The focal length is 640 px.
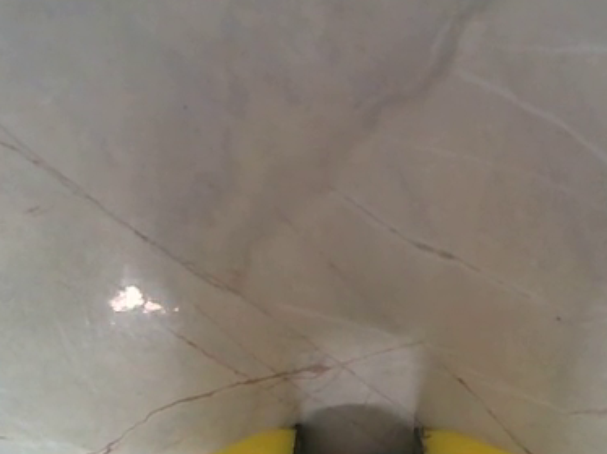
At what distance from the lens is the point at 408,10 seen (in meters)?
0.061

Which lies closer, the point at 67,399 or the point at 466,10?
the point at 466,10

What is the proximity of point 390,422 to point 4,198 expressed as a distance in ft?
0.189

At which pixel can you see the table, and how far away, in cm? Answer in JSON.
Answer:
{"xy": [486, 77], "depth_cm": 6.4}

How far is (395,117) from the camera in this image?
6.7 cm

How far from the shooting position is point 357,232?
2.92 inches

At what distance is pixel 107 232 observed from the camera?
0.078m

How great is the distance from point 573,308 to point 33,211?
2.61 inches

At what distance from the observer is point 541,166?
2.67 inches

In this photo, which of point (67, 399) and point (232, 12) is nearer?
point (232, 12)

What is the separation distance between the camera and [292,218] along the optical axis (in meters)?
0.074

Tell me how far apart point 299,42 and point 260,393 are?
48mm

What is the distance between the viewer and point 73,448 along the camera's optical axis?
98 millimetres

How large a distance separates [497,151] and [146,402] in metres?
0.059

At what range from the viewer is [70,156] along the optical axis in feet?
0.240

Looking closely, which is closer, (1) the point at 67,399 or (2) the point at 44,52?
(2) the point at 44,52

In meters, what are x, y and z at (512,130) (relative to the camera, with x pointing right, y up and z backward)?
(0.022, 0.010, -0.066)

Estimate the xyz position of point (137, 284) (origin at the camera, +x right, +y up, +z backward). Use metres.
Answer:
(-0.021, -0.007, -0.081)
